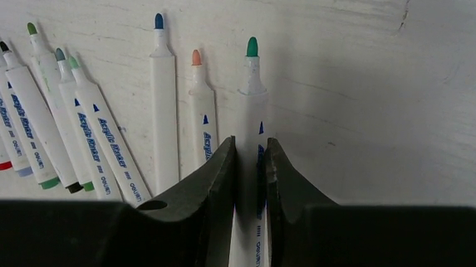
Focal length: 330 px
The orange-tipped pen lies at roughly 0.15 m from the camera.
Measured from the fingertips, the green cap at x=51, y=183 is 0.18 m away.
Seen from the wrist camera, the orange-tipped pen is offset from the fingertips by 0.03 m to the left.
